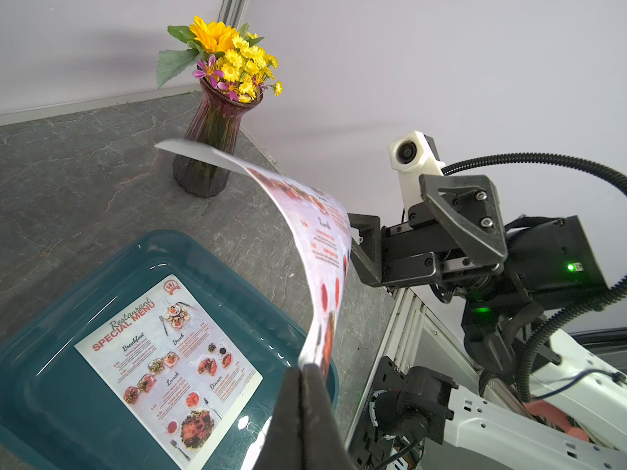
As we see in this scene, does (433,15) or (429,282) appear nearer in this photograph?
(429,282)

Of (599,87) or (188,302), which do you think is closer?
(188,302)

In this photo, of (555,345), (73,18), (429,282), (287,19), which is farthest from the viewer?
(287,19)

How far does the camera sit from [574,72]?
44.4 cm

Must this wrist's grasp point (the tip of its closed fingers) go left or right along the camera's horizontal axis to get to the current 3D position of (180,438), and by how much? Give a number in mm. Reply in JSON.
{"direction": "left", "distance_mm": 161}

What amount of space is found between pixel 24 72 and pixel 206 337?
47.4 centimetres

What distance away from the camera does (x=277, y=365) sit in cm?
43.4

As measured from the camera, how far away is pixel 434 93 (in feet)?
1.716

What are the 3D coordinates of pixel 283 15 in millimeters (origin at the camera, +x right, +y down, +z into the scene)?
(-68, -451, 571)

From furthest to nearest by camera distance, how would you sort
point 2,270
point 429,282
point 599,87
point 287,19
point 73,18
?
point 287,19
point 599,87
point 73,18
point 2,270
point 429,282

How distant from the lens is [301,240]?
12.1cm

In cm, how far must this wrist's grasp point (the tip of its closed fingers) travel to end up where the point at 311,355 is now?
1.0

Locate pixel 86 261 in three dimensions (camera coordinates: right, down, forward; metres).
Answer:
(-0.323, 0.036, 0.353)

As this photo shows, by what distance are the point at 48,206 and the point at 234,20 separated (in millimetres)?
538

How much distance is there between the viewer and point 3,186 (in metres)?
0.336

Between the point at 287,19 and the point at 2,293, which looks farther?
the point at 287,19

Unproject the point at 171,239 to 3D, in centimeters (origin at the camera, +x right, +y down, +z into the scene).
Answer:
(-21.1, 0.6, 37.5)

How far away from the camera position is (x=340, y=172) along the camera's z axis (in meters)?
0.658

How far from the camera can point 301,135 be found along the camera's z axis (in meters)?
0.657

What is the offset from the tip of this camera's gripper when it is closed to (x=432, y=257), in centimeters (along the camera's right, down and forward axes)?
(9.5, -3.3, 11.2)

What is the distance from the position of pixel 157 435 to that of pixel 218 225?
31.0 centimetres

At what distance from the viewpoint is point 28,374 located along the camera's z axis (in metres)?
0.271

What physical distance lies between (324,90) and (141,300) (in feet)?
1.745

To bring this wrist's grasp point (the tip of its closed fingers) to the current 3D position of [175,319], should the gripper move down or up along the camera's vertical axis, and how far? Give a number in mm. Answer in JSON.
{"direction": "down", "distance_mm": 67}

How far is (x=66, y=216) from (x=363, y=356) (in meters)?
0.559

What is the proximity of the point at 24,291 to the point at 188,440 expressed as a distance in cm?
26.8

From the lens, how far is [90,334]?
0.314 meters
